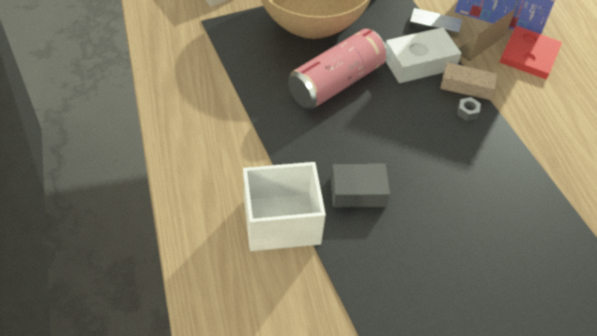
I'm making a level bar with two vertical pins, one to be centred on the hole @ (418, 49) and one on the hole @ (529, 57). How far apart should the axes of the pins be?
16.0 cm
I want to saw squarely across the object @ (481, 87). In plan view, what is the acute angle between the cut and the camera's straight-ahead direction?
15 deg
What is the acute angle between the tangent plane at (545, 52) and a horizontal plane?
0 deg
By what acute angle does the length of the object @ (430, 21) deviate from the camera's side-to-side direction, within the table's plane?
16 deg
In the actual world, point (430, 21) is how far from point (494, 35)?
9.1 cm
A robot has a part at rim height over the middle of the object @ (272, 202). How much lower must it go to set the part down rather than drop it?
5.7 cm
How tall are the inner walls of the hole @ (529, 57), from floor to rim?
0.4 cm
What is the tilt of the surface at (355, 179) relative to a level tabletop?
0 deg
